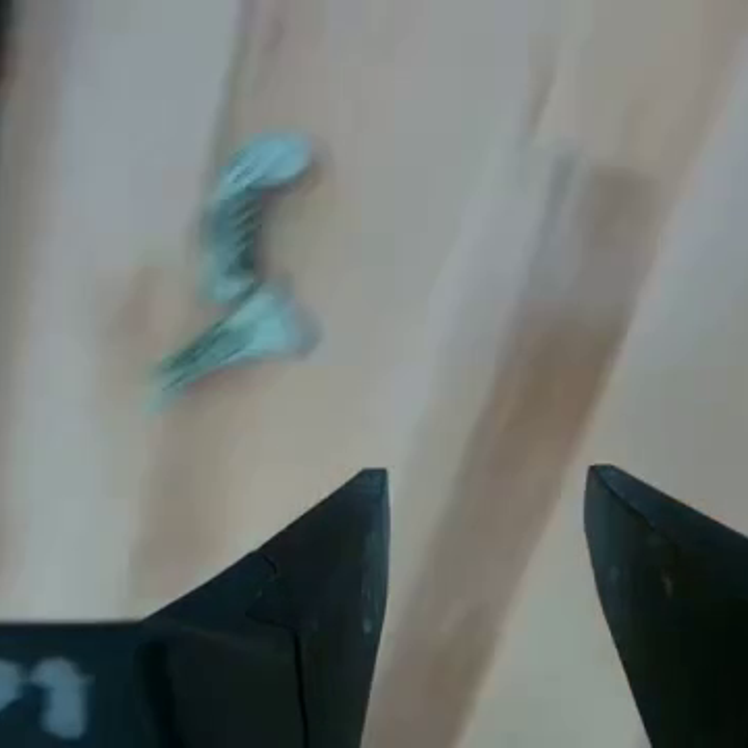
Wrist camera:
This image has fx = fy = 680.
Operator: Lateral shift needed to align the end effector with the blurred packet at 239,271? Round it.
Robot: left: 7 cm
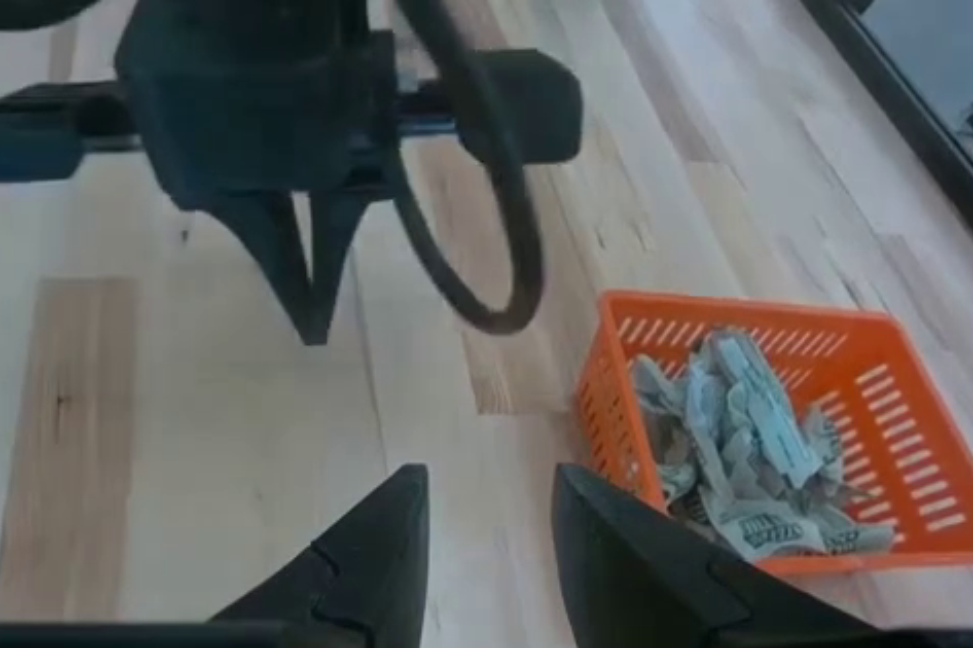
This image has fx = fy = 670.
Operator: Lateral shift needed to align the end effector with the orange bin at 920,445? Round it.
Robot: right: 20 cm
